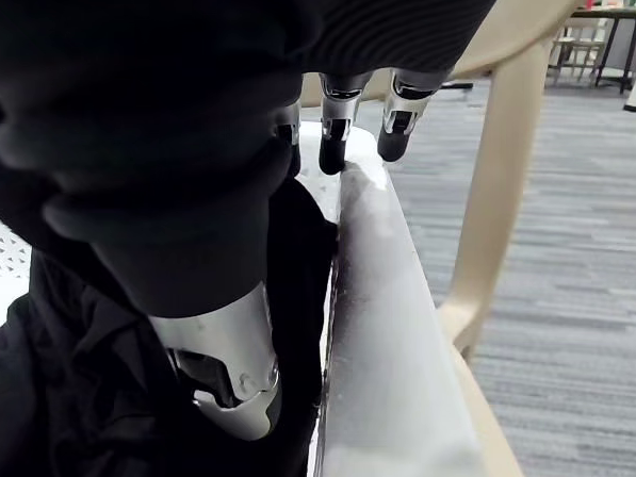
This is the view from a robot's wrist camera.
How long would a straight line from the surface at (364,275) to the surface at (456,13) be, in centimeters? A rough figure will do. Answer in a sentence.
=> Measured point to point, the surface at (364,275) and the surface at (456,13) are 7 cm apart.
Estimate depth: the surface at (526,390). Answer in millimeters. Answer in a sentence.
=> The camera is separated from the surface at (526,390) by 622 mm.
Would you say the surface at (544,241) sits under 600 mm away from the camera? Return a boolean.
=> false
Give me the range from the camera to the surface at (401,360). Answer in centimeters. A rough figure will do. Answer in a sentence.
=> The surface at (401,360) has a depth from the camera of 7 cm.
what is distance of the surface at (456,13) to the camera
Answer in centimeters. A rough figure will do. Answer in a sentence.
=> The surface at (456,13) is at a depth of 7 cm.
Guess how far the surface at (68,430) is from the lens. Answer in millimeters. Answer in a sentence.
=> The surface at (68,430) appears at a camera distance of 109 mm.
